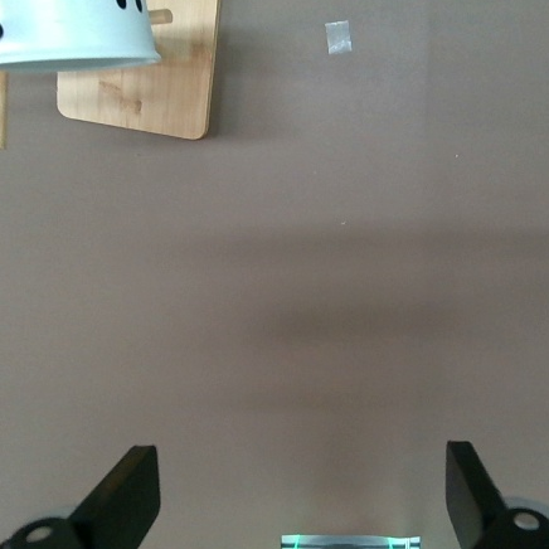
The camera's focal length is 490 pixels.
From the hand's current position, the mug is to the left.
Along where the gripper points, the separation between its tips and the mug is 9.1 centimetres.
